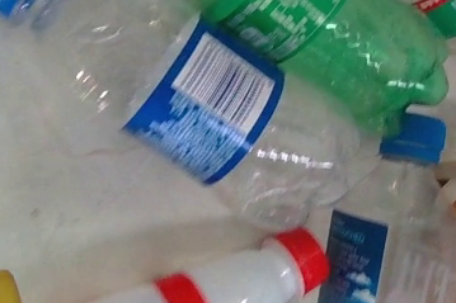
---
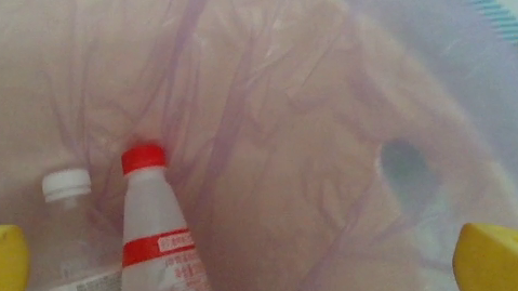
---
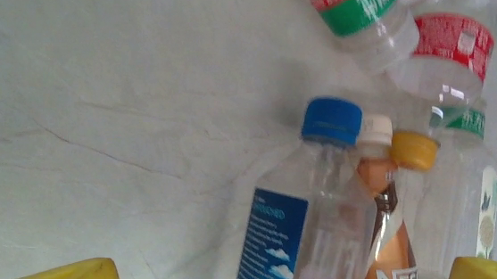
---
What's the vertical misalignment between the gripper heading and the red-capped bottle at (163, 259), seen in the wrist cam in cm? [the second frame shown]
Go 13.5 cm down.
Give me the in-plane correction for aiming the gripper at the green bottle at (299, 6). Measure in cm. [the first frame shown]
Correction is 1.2 cm to the right and 2.4 cm up.
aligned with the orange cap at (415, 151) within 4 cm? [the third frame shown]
no
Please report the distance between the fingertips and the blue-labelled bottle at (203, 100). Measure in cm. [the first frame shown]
About 9.4 cm from the blue-labelled bottle at (203, 100).
